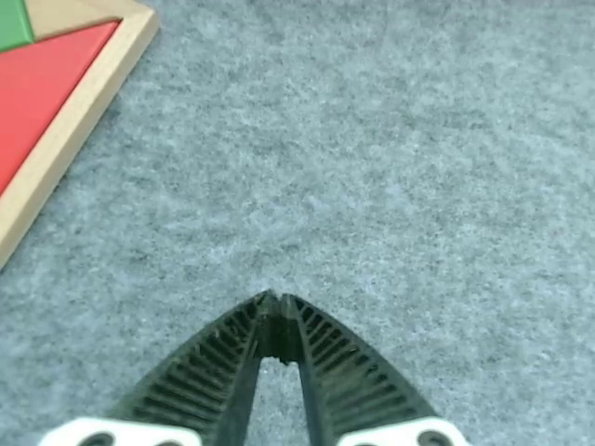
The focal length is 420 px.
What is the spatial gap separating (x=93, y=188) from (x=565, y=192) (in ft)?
0.601

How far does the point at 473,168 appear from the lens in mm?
169

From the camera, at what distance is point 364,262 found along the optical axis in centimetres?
15.4

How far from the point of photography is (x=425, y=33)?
18.8 centimetres

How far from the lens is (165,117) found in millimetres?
169

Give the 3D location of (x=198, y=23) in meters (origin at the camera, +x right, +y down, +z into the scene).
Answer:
(-0.048, -0.087, 0.184)

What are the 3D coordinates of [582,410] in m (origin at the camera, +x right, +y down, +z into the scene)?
(0.093, 0.063, 0.141)

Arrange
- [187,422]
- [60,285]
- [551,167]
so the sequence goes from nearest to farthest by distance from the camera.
[187,422] → [60,285] → [551,167]

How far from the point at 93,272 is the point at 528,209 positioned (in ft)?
0.537

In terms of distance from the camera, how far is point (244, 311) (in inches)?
4.47

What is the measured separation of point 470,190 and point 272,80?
0.304 feet

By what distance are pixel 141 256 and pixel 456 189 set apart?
122mm

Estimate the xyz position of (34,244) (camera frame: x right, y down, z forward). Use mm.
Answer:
(-98, 8, 151)

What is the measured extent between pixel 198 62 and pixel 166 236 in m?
0.077

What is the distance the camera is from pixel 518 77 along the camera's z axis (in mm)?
183

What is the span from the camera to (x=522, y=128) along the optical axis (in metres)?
0.175

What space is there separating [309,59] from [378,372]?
0.138 metres

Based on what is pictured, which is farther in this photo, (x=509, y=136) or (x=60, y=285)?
(x=509, y=136)

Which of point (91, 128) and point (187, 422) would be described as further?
point (91, 128)

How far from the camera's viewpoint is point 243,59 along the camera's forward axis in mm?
179

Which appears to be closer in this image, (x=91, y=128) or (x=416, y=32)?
(x=91, y=128)

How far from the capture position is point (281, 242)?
6.09 inches

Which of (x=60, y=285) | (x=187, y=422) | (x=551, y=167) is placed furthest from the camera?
(x=551, y=167)
